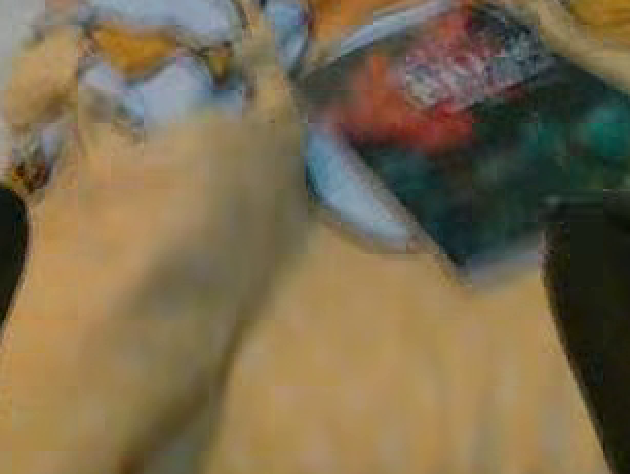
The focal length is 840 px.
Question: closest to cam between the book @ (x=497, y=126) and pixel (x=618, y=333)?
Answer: pixel (x=618, y=333)

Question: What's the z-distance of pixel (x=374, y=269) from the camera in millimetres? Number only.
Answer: 393

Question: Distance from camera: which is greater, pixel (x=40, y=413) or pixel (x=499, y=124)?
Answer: pixel (x=499, y=124)

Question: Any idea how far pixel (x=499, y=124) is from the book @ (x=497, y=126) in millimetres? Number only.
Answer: 2

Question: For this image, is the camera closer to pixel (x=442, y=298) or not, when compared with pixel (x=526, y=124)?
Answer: Yes

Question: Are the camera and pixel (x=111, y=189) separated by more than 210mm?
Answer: Yes

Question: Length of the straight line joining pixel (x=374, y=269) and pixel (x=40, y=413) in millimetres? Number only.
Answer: 162

